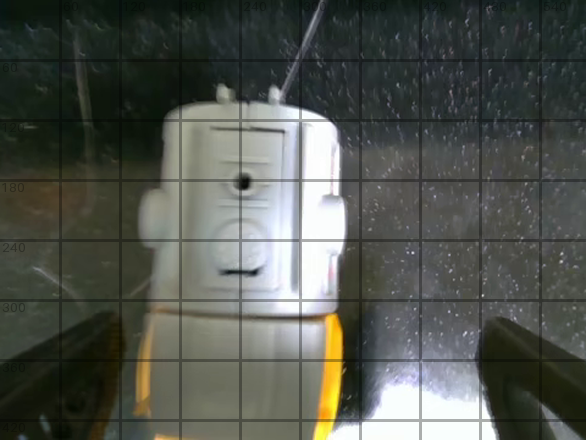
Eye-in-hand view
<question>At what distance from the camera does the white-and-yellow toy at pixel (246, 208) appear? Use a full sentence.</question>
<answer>The white-and-yellow toy at pixel (246, 208) lies at roughly 0.089 m from the camera.</answer>
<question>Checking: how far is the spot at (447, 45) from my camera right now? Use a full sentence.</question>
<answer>The z-distance from the camera to the spot at (447, 45) is 0.184 m.</answer>
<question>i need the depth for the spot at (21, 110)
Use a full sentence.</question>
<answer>The spot at (21, 110) lies at roughly 0.157 m from the camera.</answer>
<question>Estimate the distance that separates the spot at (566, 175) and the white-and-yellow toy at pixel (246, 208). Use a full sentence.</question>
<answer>As the crow flies, the spot at (566, 175) to the white-and-yellow toy at pixel (246, 208) is 0.159 m.</answer>
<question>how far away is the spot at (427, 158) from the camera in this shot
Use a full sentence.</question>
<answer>In this image, the depth of the spot at (427, 158) is roughly 0.172 m.</answer>
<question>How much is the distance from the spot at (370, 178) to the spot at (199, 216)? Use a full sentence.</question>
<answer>The straight-line distance between the spot at (370, 178) and the spot at (199, 216) is 0.097 m.</answer>
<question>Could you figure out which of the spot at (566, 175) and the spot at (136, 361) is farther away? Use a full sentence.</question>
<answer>In this photo, of the spot at (566, 175) and the spot at (136, 361), the more distant one is the spot at (566, 175).</answer>
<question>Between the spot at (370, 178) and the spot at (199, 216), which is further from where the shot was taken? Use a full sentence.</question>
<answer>Given the spot at (199, 216) and the spot at (370, 178), the farther one from the lens is the spot at (370, 178).</answer>
